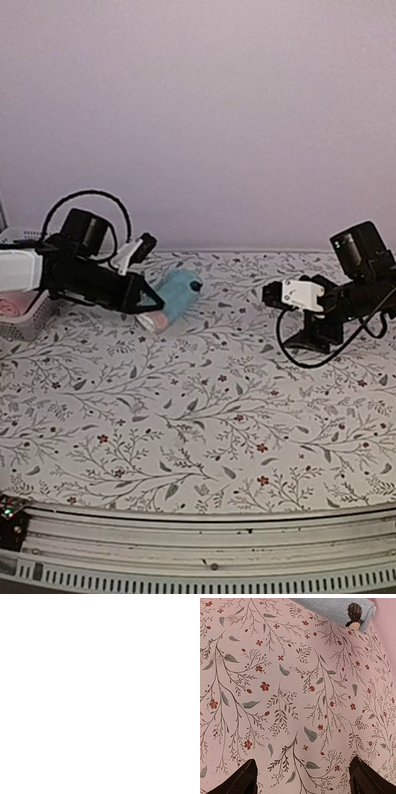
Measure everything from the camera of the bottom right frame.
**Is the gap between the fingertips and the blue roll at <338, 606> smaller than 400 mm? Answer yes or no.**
Yes.

